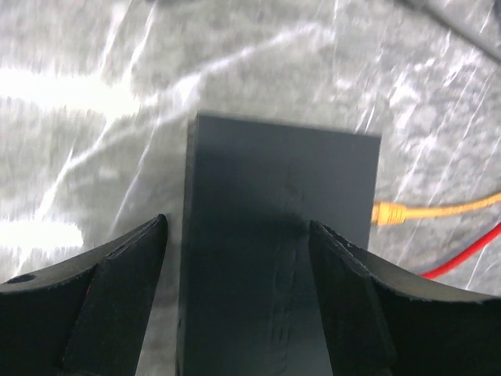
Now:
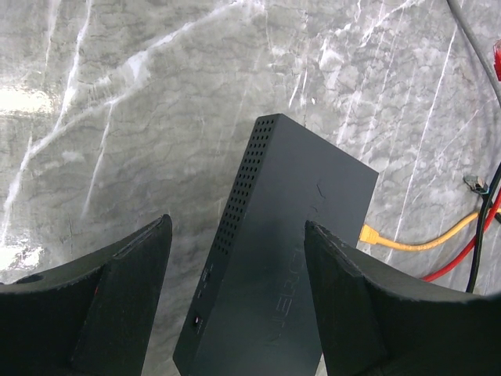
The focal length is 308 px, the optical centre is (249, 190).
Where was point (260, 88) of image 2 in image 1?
[317, 122]
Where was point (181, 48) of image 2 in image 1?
[236, 74]
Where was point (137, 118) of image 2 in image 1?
[179, 142]
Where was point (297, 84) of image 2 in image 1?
[361, 121]
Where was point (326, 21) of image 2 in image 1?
[404, 54]
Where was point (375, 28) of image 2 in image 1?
[464, 65]
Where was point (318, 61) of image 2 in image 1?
[389, 98]
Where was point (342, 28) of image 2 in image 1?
[423, 63]
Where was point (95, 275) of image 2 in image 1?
on the gripper
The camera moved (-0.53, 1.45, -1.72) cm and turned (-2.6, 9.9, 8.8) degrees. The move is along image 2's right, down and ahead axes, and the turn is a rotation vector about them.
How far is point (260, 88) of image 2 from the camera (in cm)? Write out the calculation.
In image 1: (317, 122)
Lens distortion: small
With the camera's turn undone = (317, 122) rotated by (2.6, -9.9, -8.8) degrees = (251, 103)
Disparity in y = 103 − 88 = 15 px
Pixels from centre = 103 − 190 = -87 px
Depth = (focal length × move down − pixels from centre × move ahead) / disparity = (308 × 1.45 − (-87) × (-1.72)) / 15 = (446.6 − 149.64) / 15 = 296.96 / 15 = 19.8 cm
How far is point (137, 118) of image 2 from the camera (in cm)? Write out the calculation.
In image 1: (179, 142)
Lens distortion: small
With the camera's turn undone = (179, 142) rotated by (2.6, -9.9, -8.8) degrees = (111, 141)
Disparity in x = 111 − 137 = -26 px
Pixels from centre = 111 − 249 = -138 px
Depth = (focal length × move right − pixels from centre × move ahead) / disparity = (308 × (-0.53) − (-138) × (-1.72)) / (-26) = (-163.24 − 237.36) / (-26) = -400.6 / (-26) = 15.4 cm
